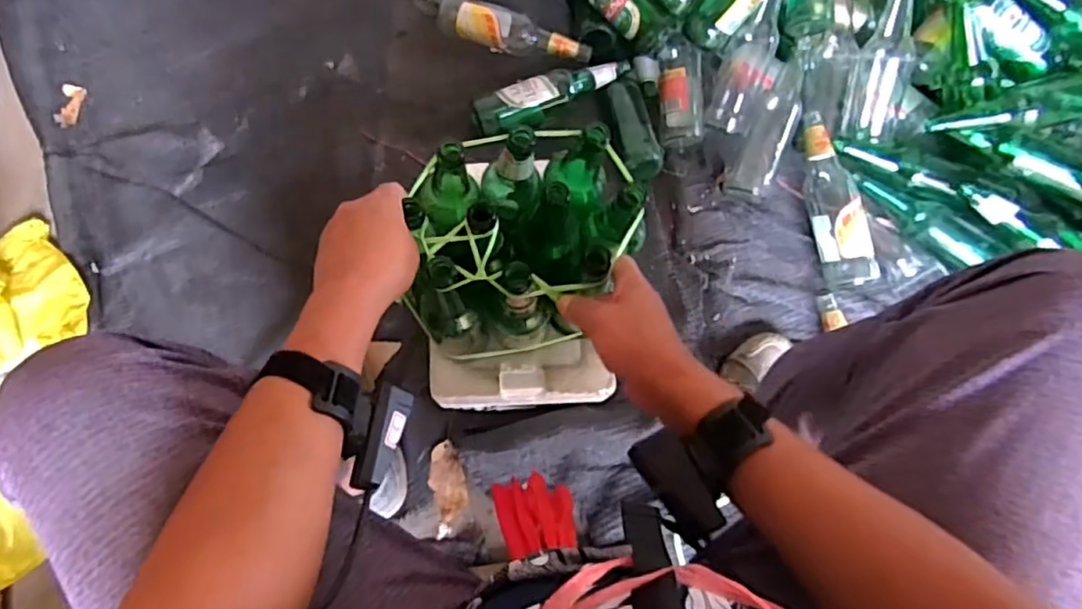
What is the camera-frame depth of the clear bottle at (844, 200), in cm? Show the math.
Edge pixels: (811, 110), (855, 286)
Actual size across the line of sight ≈ 27.0 cm
Apparent size = sqrt((855 - 811)^2 + (286 - 110)^2) = 181 px
Focal length ≈ 620 px
Distance = focal length * actual size / apparent size = 620 * 27.0 / 181 = 92.5 cm
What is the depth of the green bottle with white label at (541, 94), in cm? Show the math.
Edge pixels: (476, 125), (627, 63)
Actual size across the line of sight ≈ 25.6 cm
Apparent size = sqrt((627 - 476)^2 + (125 - 63)^2) = 163 px
Distance = focal length * actual size / apparent size = 620 * 25.6 / 163 = 97.4 cm
